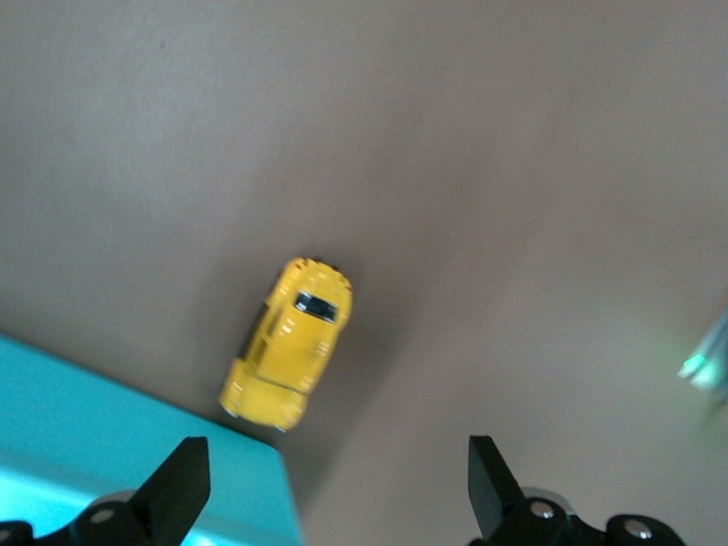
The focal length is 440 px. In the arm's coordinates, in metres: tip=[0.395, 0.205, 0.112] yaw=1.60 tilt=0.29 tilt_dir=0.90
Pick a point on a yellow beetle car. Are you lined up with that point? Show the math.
Yellow beetle car: at (281, 361)
Going straight down, the gripper lands at: (314, 352)
Gap right in the picture ~ -0.018 m
Gap up in the picture ~ -0.002 m
Picture right, in the arm's axes = (cos(yaw), sin(yaw)) = (cos(1.60), sin(1.60)) = (-0.029, 1.000)
Picture up, in the arm's axes = (-sin(yaw), cos(yaw)) = (-1.000, -0.029)
Move = gap right * picture right + gap up * picture up = -0.018 * (-0.029, 1.000) + (-0.002) * (-1.000, -0.029) = (0.003, -0.018) m
New position = tip + move = (0.395, 0.205) + (0.003, -0.018) = (0.398, 0.187) m
Length of the move = sqrt(0.003**2 + (-0.018)**2) = 0.018 m
Lined up (within 0.02 m)? 0.018 < 0.02, so yes
